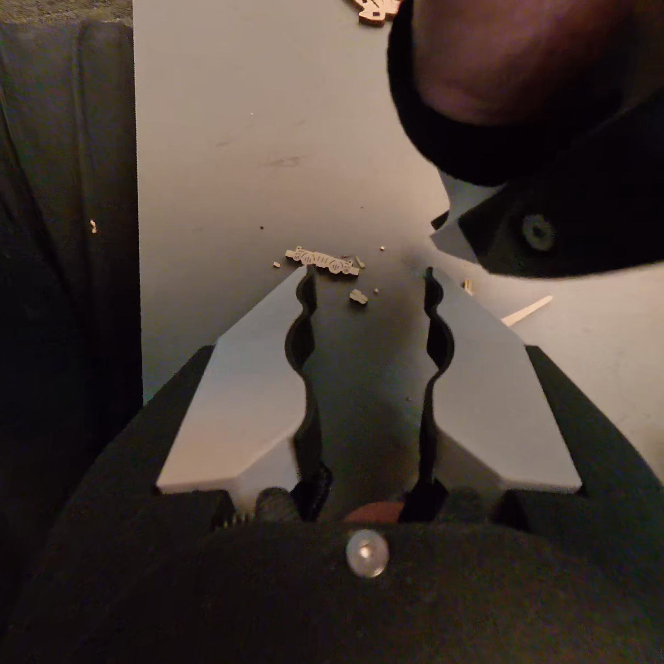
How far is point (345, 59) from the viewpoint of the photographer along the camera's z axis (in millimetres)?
174

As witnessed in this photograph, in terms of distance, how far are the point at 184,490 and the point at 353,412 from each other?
0.086 meters

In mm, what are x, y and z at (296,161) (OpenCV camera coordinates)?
(-15, -81, 167)

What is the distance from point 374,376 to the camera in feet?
0.481

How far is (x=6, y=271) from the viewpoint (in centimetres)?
15.5

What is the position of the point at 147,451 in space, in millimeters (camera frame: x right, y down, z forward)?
(-33, 21, 73)

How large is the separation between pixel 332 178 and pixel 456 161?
0.377ft

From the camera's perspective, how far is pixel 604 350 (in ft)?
0.450

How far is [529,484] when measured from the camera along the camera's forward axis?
2.40 inches

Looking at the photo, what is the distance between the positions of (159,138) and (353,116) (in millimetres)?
93

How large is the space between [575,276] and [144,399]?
155 millimetres

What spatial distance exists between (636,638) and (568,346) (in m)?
0.119

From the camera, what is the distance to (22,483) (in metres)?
0.135

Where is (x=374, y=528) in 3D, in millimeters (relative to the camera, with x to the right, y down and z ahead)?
(7, 28, 54)

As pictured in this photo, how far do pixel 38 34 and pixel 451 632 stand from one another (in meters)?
0.313

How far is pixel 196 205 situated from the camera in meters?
0.168

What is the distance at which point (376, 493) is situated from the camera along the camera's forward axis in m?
0.139

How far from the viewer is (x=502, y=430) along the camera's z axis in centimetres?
6.9
